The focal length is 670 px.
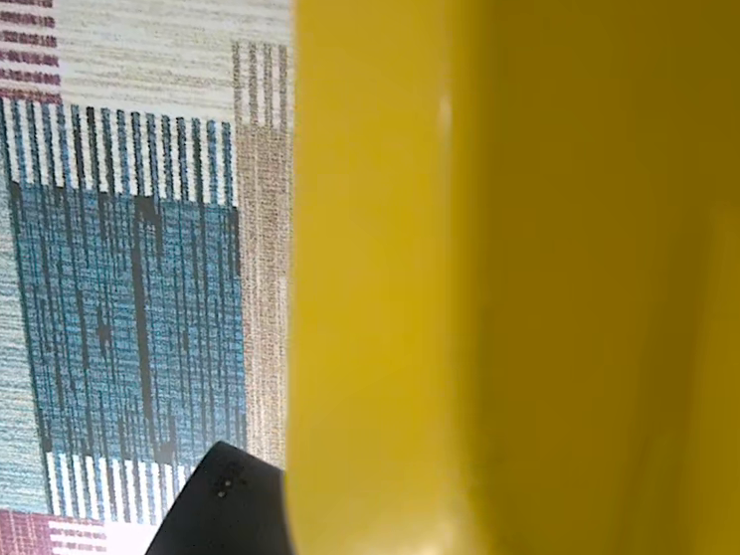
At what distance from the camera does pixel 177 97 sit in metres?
0.711

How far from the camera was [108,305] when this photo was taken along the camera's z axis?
76.5 cm

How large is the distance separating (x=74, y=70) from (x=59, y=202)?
4.51 inches

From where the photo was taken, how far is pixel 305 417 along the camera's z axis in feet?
0.208

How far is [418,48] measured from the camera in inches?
1.97

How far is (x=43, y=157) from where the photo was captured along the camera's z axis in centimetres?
75.7

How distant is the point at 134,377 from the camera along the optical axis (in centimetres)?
77.0

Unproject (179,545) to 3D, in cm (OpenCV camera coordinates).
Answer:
(-5.9, 8.2, 23.2)

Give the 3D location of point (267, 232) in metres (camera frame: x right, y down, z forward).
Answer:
(-0.088, -0.036, 0.706)

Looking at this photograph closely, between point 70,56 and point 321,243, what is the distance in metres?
0.740

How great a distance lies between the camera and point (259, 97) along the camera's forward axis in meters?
0.689

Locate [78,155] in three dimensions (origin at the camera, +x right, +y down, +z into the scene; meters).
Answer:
(-0.254, -0.097, 0.748)

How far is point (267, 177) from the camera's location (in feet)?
2.289

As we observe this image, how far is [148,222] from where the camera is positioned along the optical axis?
738 millimetres
